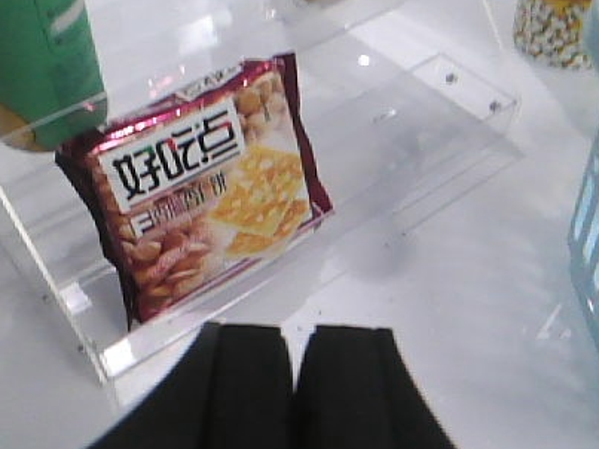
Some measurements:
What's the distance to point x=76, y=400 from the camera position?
40.5 cm from the camera.

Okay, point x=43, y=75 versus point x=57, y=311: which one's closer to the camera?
Point x=43, y=75 sits closer.

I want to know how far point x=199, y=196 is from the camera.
About 39.7 cm from the camera.

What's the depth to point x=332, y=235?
Looks like 48.4 cm.

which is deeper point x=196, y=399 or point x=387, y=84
Point x=387, y=84, it's more distant.

